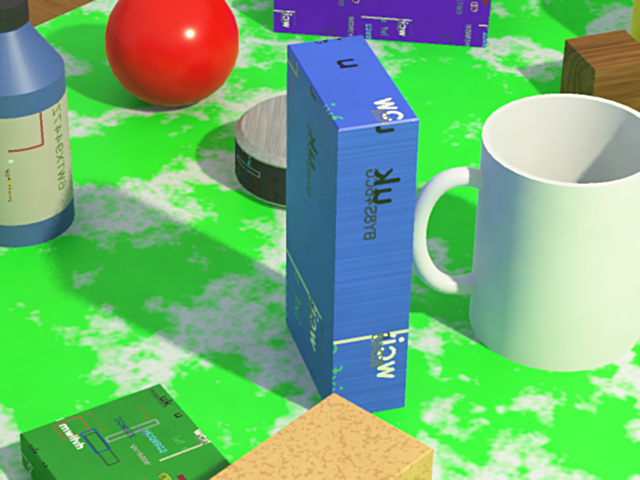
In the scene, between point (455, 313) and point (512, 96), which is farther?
point (512, 96)

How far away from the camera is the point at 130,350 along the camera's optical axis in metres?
0.972

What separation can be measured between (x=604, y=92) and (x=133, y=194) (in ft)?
0.975

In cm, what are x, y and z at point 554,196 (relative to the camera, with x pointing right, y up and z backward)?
(11.3, 2.1, -90.6)

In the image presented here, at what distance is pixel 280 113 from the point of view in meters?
1.107

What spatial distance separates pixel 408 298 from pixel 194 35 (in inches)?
12.00

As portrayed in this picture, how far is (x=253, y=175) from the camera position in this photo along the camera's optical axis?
108.1 centimetres

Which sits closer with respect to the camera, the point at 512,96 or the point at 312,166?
the point at 312,166

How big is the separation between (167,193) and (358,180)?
268mm

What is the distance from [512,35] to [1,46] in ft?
1.337

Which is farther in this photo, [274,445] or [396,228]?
[396,228]

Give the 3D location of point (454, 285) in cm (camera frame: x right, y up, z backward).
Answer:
(7.0, -2.4, -97.5)

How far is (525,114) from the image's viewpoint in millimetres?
973

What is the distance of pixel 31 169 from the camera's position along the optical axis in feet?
3.359

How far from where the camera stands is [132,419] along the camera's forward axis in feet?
2.931

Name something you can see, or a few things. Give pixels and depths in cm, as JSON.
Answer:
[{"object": "box", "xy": [349, 220], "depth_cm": 86.3}]

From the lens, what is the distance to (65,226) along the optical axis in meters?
1.062

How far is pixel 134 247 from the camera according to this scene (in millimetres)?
1051
